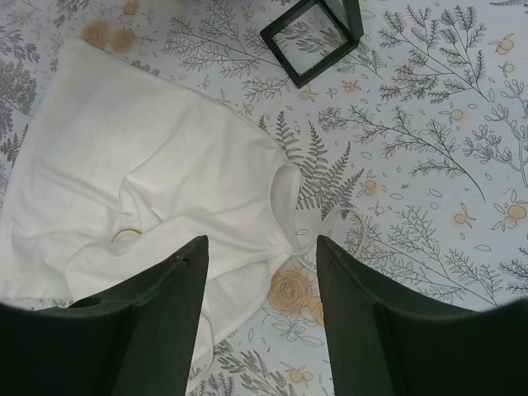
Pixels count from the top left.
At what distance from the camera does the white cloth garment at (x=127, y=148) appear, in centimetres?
35.7 centimeters

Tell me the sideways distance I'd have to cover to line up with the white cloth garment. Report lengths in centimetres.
left: 15.1 centimeters

